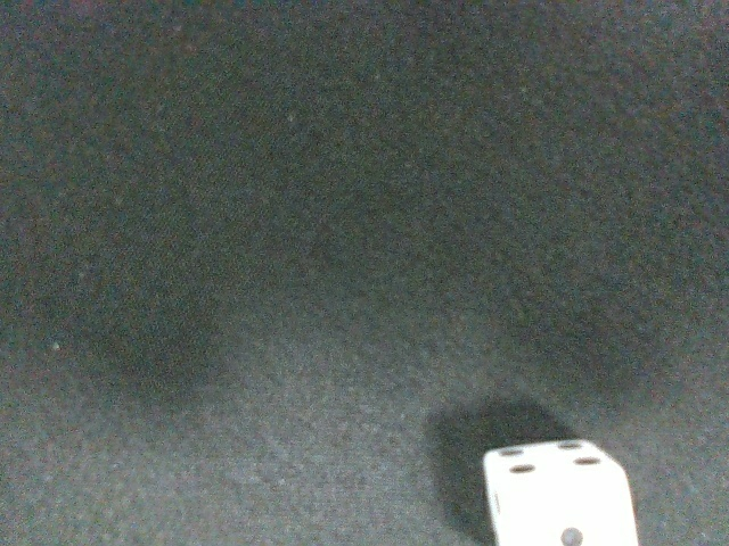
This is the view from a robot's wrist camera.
**What's the distance to the surface at [384, 308] from the camera position?
(A) 5.1 cm
(B) 10.2 cm
(C) 40.6 cm
(D) 20.3 cm**
B

**Estimate the distance between the camera and the surface at [366, 142].
(A) 10.2 cm
(B) 19.6 cm
(C) 37.7 cm**
A

**The surface at [170, 159] is how far from the camera?
(A) 10.3 cm
(B) 20.4 cm**
A

**What's the 3D distance the surface at [252, 253] to the surface at [426, 283]?
(A) 1.3 cm
(B) 0.7 cm
(C) 2.6 cm**
C

